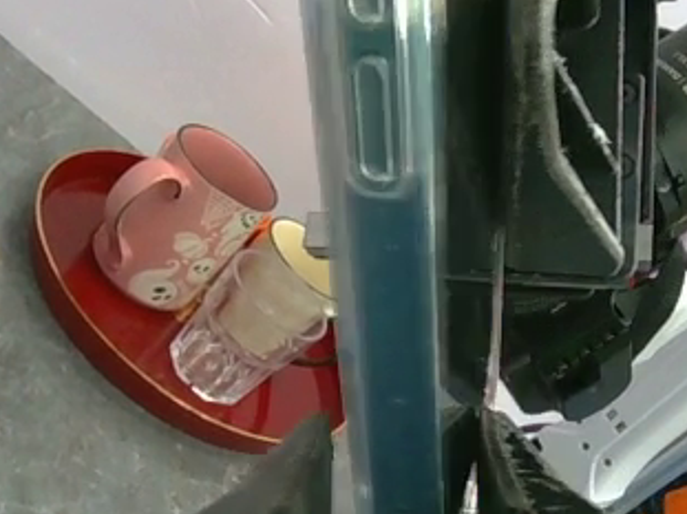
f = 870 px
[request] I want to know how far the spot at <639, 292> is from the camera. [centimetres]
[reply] About 31.4 cm.
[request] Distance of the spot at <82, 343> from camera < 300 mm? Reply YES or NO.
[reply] NO.
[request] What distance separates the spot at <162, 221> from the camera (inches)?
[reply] About 24.1 in.
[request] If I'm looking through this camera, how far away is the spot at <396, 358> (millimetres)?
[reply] About 104 mm.
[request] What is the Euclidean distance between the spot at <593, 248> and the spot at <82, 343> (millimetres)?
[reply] About 471 mm.
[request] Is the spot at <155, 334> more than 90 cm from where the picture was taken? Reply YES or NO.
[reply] NO.
